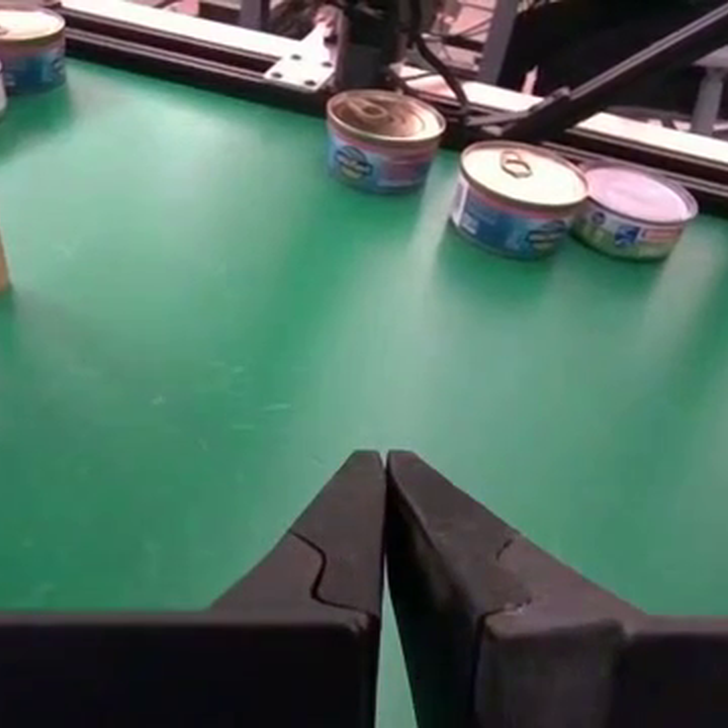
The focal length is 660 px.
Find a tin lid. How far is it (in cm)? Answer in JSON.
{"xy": [514, 170], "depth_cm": 44.9}
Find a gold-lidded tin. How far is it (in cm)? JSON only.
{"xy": [640, 211], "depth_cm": 44.6}
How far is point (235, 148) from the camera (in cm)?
50.9
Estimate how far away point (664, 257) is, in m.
0.468
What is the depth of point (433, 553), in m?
0.073
